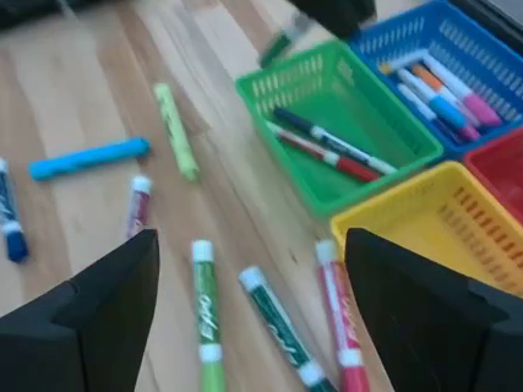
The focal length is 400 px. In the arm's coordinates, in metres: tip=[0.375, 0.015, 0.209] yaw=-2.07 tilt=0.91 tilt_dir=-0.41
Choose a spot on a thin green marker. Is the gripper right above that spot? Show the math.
Thin green marker: pixel (301, 360)
Spot straight below the gripper: (261, 353)
Offset right in the image: about 0.028 m
Offset up in the image: about -0.008 m
Image right, in the arm's axes = (cos(yaw), sin(yaw)) = (cos(-2.07), sin(-2.07)) = (-0.479, -0.878)
Image up, in the arm's axes = (-sin(yaw), cos(yaw)) = (0.878, -0.479)
Move = offset right * image right + offset up * image up = 0.028 * (-0.479, -0.878) + (-0.008) * (0.878, -0.479) = (-0.020, -0.021) m
Goal = tip + move = (0.375, 0.015) + (-0.020, -0.021) = (0.355, -0.006) m
Length of the move = sqrt((-0.020)^2 + (-0.021)^2) = 0.029 m
Lined up (within 0.02 m)? 0.029 >= 0.02, so no
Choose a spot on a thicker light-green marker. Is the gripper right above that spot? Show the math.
Thicker light-green marker: pixel (179, 141)
Spot straight below the gripper: (261, 353)
Offset right in the image: about -0.069 m
Offset up in the image: about 0.189 m
Image right, in the arm's axes = (cos(yaw), sin(yaw)) = (cos(-2.07), sin(-2.07)) = (-0.479, -0.878)
Image up, in the arm's axes = (-sin(yaw), cos(yaw)) = (0.878, -0.479)
Move = offset right * image right + offset up * image up = -0.069 * (-0.479, -0.878) + 0.189 * (0.878, -0.479) = (0.199, -0.030) m
Goal = tip + move = (0.375, 0.015) + (0.199, -0.030) = (0.574, -0.015) m
Length of the move = sqrt(0.199^2 + (-0.030)^2) = 0.201 m
Lined up (within 0.02 m)? 0.201 >= 0.02, so no
